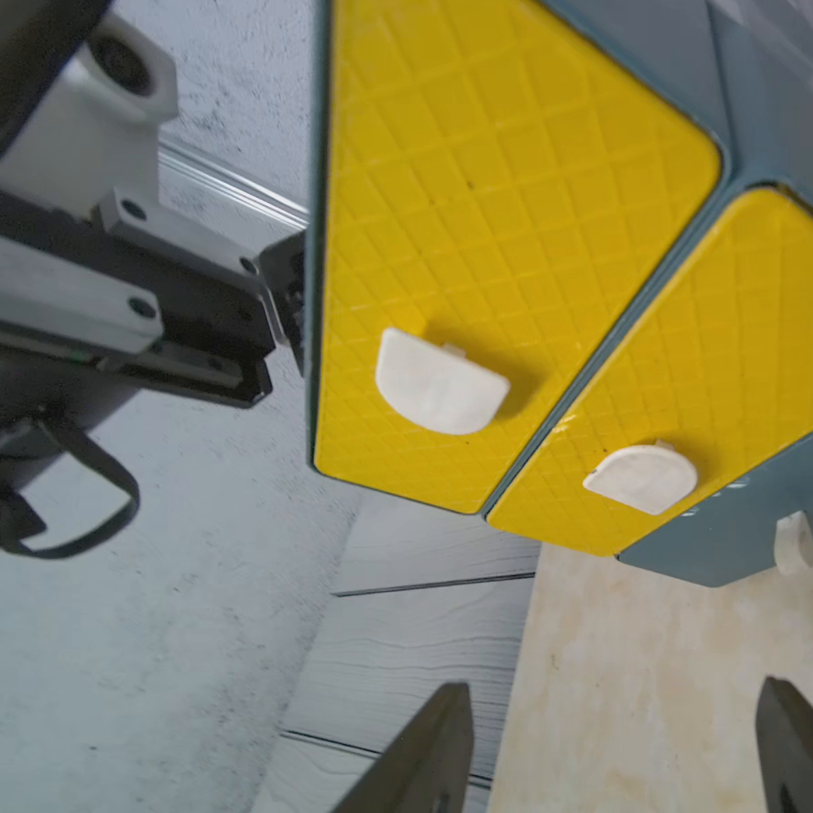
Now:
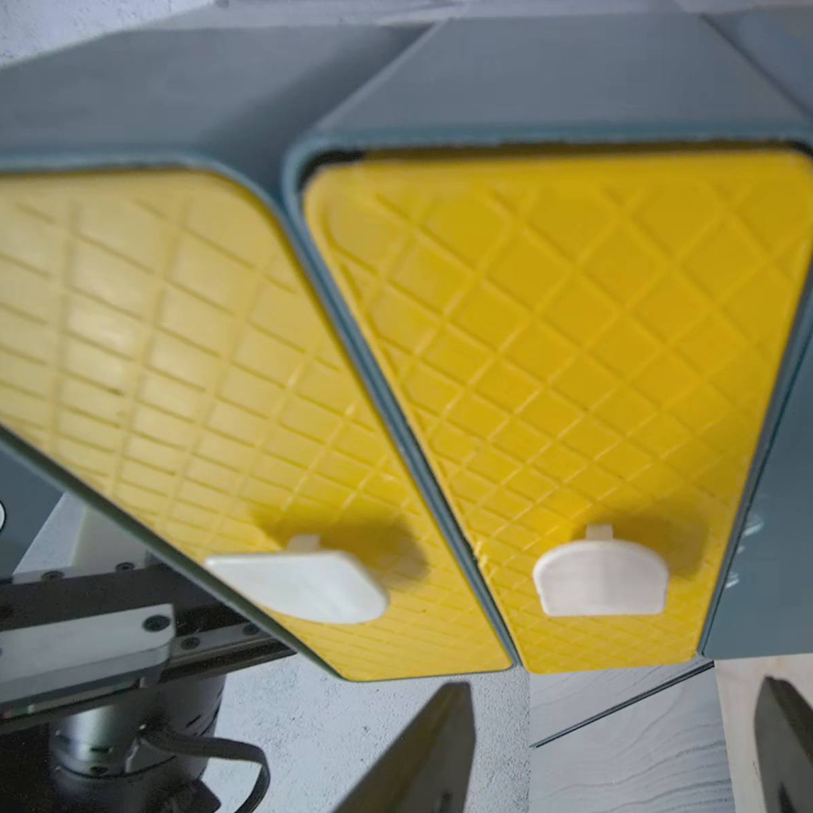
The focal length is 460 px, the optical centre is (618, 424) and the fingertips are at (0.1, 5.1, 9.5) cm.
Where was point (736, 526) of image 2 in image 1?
[733, 480]
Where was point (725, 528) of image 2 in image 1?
[730, 478]
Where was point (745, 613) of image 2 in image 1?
[675, 537]
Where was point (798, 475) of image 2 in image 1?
[786, 468]
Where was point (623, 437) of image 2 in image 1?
[741, 400]
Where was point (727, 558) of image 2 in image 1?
[705, 497]
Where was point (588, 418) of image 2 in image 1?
[737, 380]
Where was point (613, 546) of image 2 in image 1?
[683, 461]
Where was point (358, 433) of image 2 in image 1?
[598, 311]
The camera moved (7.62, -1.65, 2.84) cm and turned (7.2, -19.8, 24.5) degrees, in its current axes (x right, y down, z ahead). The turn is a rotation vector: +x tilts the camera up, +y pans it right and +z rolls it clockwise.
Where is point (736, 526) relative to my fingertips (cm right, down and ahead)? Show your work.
In image 1: (733, 480)
Lens distortion: small
Without the rotation = (733, 480) rotated by (-7.2, 19.8, -24.5) degrees = (956, 452)
Disparity in x = 956 - 736 = 220 px
Pixels from centre = 956 - 618 = 338 px
Depth = (focal length · move right - pixels from centre · move ahead) / disparity = (460 · 7.62 - 338 · 2.84) / 220 = (3505.2 - 959.92) / 220 = 2545.28 / 220 = 11.6 cm
Right of the camera ≈ 3.0 cm
Down from the camera ≈ 2.4 cm
From the fingertips = (right, down, depth) - fingertips = (3.0, 2.4, 11.6) - (0.1, 5.1, 9.5) = (2.9, -2.7, 2.1) cm
If I closed now, would that point be between the fingertips? no
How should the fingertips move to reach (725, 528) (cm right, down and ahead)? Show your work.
In image 1: (730, 478)
Lens distortion: small
Without the rotation = (730, 478) rotated by (-7.2, 19.8, -24.5) degrees = (951, 451)
Disparity in x = 951 - 725 = 226 px
Pixels from centre = 951 - 618 = 333 px
Depth = (focal length · move right - pixels from centre · move ahead) / disparity = (460 · 7.62 - 333 · 2.84) / 226 = (3505.2 - 945.72) / 226 = 2559.48 / 226 = 11.3 cm
Right of the camera ≈ 2.6 cm
Down from the camera ≈ 2.4 cm
From the fingertips = (right, down, depth) - fingertips = (2.6, 2.4, 11.3) - (0.1, 5.1, 9.5) = (2.5, -2.7, 1.8) cm
If I closed now, would that point be between the fingertips? no
